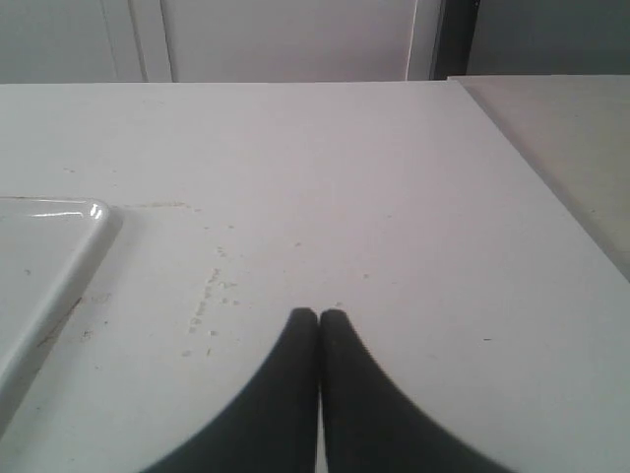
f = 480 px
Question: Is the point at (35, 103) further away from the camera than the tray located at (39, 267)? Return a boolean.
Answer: true

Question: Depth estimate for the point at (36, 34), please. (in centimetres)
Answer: approximately 91.2 centimetres

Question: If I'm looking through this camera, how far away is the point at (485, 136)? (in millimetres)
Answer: approximately 579 millimetres

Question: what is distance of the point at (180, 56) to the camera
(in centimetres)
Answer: approximately 93.0 centimetres

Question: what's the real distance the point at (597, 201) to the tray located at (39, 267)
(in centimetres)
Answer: approximately 49.6 centimetres

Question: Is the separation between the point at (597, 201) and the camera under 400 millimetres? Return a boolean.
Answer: false

